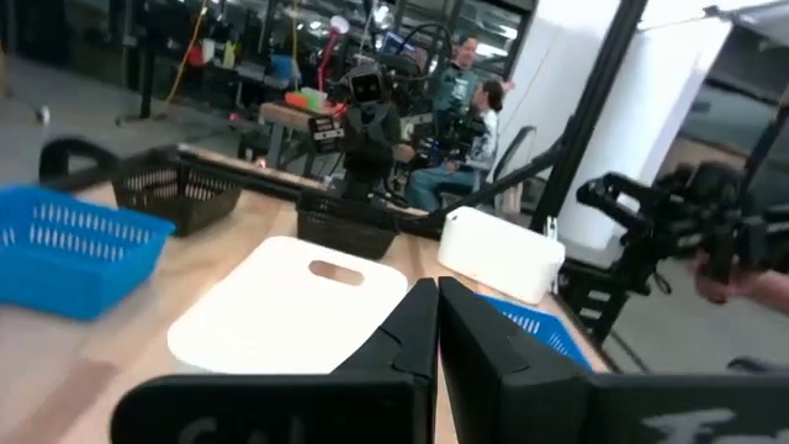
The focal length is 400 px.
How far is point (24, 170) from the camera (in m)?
2.139
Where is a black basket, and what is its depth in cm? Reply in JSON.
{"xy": [347, 226], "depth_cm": 60.7}
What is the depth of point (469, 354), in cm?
7.3
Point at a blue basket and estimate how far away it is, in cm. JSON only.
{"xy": [80, 248], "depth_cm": 39.5}
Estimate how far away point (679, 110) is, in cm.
371.8
